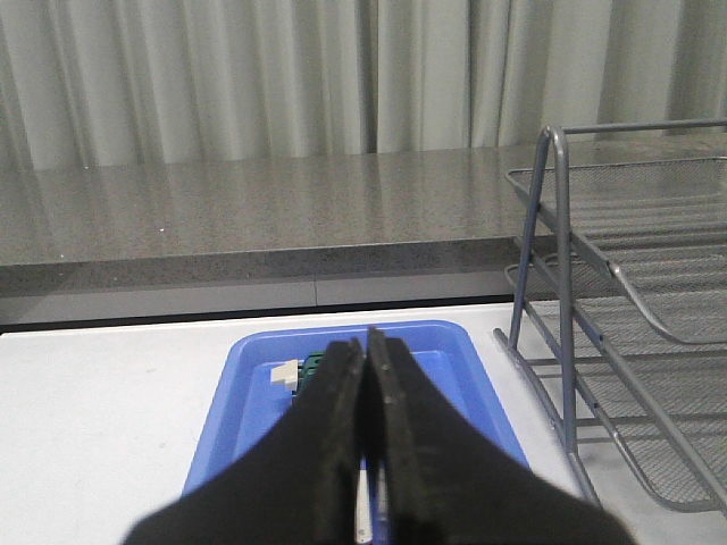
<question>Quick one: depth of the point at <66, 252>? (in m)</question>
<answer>0.743</answer>
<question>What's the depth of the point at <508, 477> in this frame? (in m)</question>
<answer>0.067</answer>
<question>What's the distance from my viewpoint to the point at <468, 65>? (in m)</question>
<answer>1.197</answer>
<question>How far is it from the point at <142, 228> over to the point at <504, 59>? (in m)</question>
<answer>0.818</answer>
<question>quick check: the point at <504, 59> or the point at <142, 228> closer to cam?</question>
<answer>point at <142, 228></answer>
